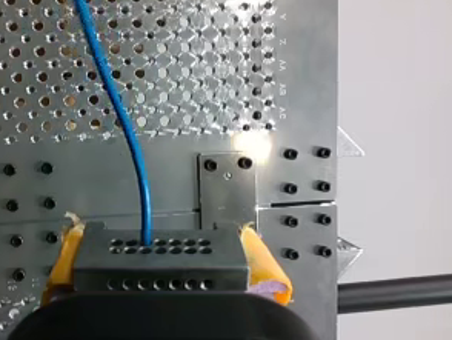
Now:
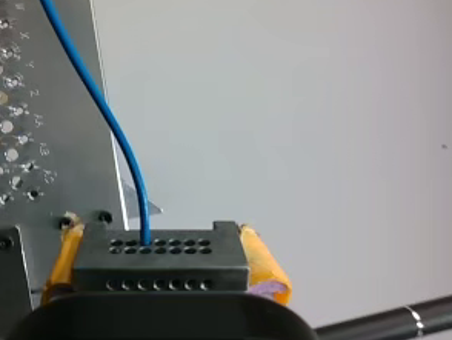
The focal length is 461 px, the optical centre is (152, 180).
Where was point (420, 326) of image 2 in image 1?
out of view
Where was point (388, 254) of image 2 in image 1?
out of view
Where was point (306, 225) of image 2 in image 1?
out of view
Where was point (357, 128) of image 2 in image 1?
out of view
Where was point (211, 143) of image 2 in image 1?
[413, 99]
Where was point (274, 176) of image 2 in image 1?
out of view
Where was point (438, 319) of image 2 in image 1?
out of view
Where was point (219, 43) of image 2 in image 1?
[434, 12]
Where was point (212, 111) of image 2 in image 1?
[419, 71]
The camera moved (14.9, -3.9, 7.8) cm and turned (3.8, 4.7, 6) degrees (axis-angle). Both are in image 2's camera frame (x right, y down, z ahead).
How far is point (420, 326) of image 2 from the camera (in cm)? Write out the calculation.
In image 1: out of view, so can't triangulate
Depth ≈ 42.0 cm
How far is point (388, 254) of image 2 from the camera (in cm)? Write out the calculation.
In image 1: out of view, so can't triangulate
Depth ≈ 41.8 cm
